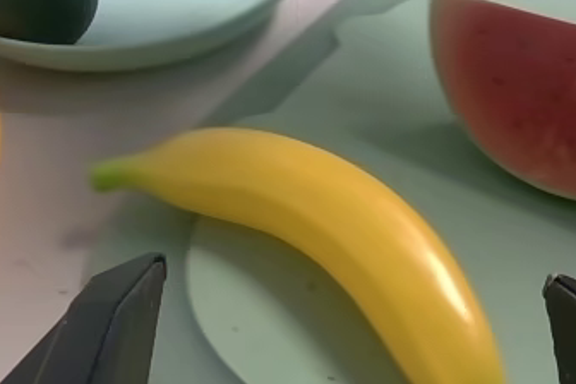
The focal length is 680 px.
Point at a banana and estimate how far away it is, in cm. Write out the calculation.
Pixel: (318, 225)
Edges: (172, 139), (501, 365)
Apparent size = √((501 - 172)² + (365 - 139)²) = 399 px
Real size ≈ 13.3 cm
Distance from the camera = focal length · real size / apparent size = 680 · 13.3 / 399 = 22.7 cm
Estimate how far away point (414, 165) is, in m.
0.28
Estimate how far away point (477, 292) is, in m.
0.23
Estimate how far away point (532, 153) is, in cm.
25.2
